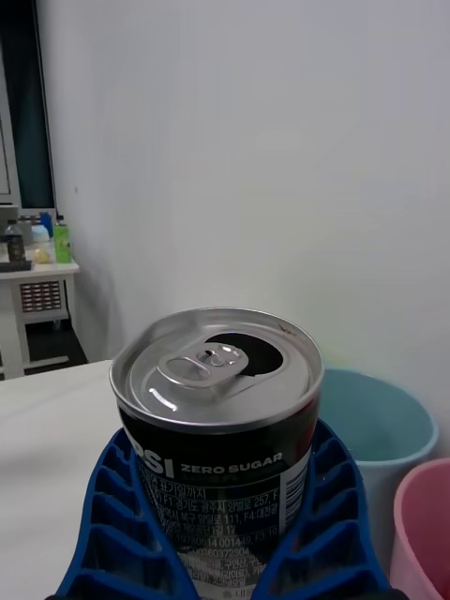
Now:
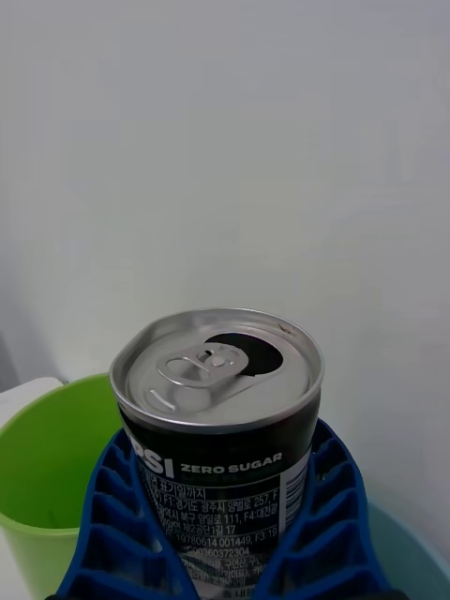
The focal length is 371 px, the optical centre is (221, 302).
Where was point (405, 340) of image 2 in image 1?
[420, 296]
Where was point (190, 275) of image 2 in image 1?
[305, 265]
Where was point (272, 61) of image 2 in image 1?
[367, 158]
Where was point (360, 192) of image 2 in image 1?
[403, 221]
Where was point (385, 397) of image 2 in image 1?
[410, 329]
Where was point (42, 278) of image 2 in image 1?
[185, 273]
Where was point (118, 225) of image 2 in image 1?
[260, 235]
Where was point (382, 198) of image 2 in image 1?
[412, 224]
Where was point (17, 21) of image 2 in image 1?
[214, 113]
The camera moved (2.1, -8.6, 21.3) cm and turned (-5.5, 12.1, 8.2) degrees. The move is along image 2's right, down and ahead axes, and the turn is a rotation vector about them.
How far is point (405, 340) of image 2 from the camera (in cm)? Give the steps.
Match in image 1: (420, 296)
Lens distortion: small
Without the rotation = (420, 296) rotated by (5.5, -12.1, -8.2) degrees = (325, 241)
Disparity in y = 241 - 340 = -99 px
Pixels from centre = 241 - 302 = -61 px
Depth = (focal length * move down - pixels from centre * move ahead) / disparity = (371 * (-8.6) - (-61) * 21.3) / (-99) = (-3190.6 - (-1299.3)) / (-99) = -1891.3 / (-99) = 19.1 cm
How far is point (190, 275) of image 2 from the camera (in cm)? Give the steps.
Match in image 1: (305, 265)
Lens distortion: small
Without the rotation = (305, 265) rotated by (5.5, -12.1, -8.2) degrees = (218, 224)
Disparity in y = 224 - 275 = -51 px
Pixels from centre = 224 - 302 = -78 px
Depth = (focal length * move down - pixels from centre * move ahead) / disparity = (371 * (-8.6) - (-78) * 21.3) / (-51) = (-3190.6 - (-1661.4)) / (-51) = -1529.2 / (-51) = 30.0 cm
